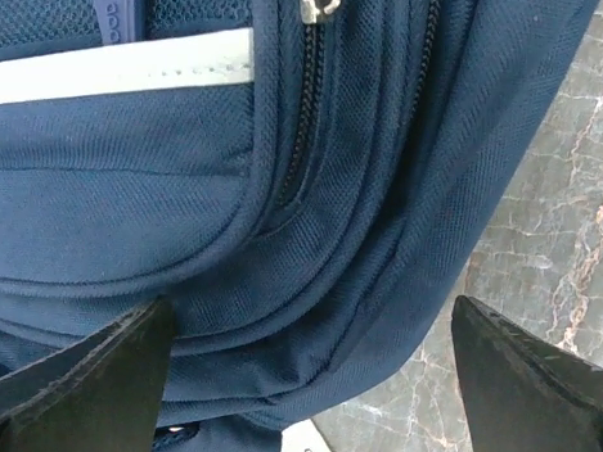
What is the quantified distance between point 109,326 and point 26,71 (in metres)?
0.065

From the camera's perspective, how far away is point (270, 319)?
0.485ft

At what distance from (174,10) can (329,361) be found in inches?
4.04

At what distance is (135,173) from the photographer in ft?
0.447

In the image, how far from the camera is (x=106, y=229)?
14.2 centimetres

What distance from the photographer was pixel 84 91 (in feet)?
0.425

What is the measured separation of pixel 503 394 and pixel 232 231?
0.223 ft

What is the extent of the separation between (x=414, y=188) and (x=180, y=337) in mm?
75

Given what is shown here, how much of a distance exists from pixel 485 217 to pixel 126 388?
103mm

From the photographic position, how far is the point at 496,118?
0.139m

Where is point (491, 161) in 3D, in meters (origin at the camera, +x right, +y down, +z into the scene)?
(0.050, -0.017, 0.146)

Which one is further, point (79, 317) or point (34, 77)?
point (79, 317)

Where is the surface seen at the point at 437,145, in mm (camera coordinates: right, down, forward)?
(35, -20, 140)

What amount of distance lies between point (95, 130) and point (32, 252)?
1.69 inches

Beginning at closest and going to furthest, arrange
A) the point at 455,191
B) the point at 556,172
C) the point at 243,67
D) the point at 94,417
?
1. the point at 94,417
2. the point at 243,67
3. the point at 455,191
4. the point at 556,172

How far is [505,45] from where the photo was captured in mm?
129

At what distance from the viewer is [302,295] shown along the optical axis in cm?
14.5

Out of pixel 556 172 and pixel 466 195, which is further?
pixel 556 172

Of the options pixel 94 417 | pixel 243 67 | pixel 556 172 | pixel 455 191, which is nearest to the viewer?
pixel 94 417

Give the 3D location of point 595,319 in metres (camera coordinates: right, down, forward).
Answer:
(0.098, 0.031, 0.180)

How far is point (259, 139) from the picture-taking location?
0.119 meters

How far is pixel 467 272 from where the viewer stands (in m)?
0.198

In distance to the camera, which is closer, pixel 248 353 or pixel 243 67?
pixel 243 67
